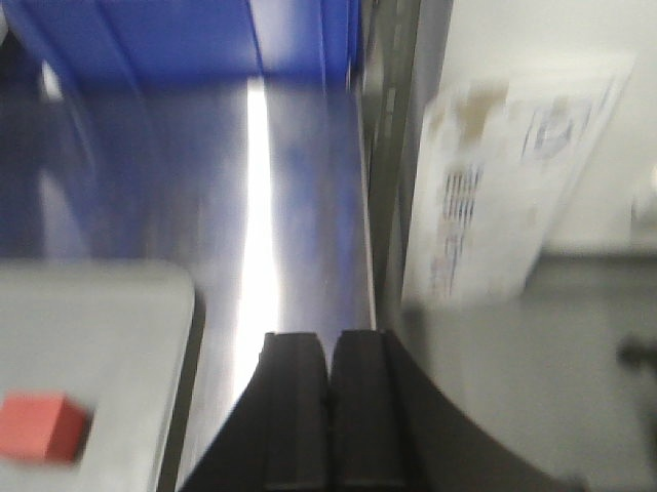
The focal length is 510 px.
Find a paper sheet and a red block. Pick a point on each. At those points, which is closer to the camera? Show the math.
Paper sheet: at (513, 174), depth ≈ 94.2 cm
Red block: at (41, 426), depth ≈ 29.0 cm
Compare the depths: 29.0 < 94.2
Answer: red block
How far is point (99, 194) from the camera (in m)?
0.448
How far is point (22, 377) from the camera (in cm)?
34.8
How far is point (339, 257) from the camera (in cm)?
40.1
